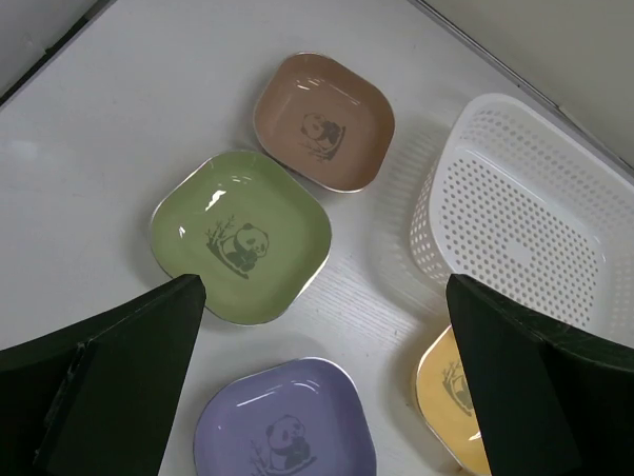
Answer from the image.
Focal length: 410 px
range to the tan plate near [323, 121]: 18.2 inches
the green plate near [239, 225] horizontal side vs hand: left
the tan plate near [323, 121] left-right relation to gripper: left
end effector lateral offset to the purple plate near [289, 423]: 1.6 inches left
the green plate near [239, 225] offset from fingertips along pointing direction: 7.0 inches
forward gap from the fingertips along the tool axis to the purple plate near [289, 423]: 0.8 inches
